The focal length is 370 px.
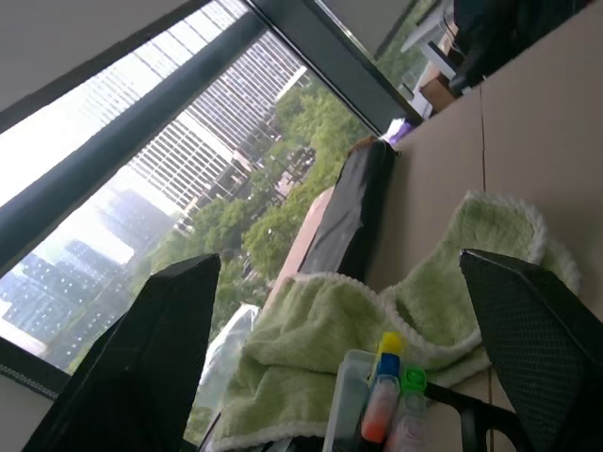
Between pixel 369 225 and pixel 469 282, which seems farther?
pixel 369 225

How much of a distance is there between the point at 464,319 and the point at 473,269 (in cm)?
19.1

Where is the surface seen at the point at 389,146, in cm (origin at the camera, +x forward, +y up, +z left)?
(62.5, 14.1, -14.4)

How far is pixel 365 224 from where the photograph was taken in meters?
0.49

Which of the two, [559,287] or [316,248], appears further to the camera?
[316,248]

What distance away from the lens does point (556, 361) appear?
65mm

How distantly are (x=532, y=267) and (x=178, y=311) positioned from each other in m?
0.07

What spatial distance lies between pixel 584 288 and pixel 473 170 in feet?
0.68

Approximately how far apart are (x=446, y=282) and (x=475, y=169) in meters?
0.16

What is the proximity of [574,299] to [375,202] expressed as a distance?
0.47 m

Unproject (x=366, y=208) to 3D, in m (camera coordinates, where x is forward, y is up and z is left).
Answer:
(0.515, 0.031, -0.086)

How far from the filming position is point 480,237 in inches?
12.16

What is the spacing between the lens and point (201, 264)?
0.09m

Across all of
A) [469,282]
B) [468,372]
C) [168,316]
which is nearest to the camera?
[168,316]

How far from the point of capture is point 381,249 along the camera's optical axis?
0.46 meters

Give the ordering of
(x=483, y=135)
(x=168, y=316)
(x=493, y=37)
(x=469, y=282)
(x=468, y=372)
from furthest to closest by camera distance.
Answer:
(x=493, y=37) → (x=483, y=135) → (x=468, y=372) → (x=469, y=282) → (x=168, y=316)

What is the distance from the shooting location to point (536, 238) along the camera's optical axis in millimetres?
255

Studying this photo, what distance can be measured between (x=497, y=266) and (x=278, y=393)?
0.27 m

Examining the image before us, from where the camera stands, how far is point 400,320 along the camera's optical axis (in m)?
0.29

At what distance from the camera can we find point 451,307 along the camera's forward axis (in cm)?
28.3

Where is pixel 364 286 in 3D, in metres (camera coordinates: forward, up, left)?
(0.327, -0.049, -0.053)

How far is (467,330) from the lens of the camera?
0.839ft

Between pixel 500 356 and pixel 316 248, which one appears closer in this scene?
pixel 500 356
